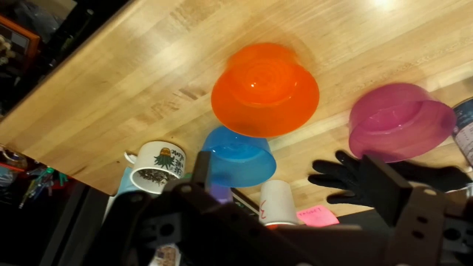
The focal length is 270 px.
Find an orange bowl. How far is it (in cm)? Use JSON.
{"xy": [265, 92], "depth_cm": 34.7}
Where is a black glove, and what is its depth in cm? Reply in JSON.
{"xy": [334, 177], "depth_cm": 48.7}
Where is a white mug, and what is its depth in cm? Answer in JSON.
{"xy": [160, 164], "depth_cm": 40.5}
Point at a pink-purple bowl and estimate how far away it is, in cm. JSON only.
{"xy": [401, 121], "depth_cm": 37.8}
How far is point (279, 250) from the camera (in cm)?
7.3
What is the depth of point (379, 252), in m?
0.083
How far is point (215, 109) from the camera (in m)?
0.311
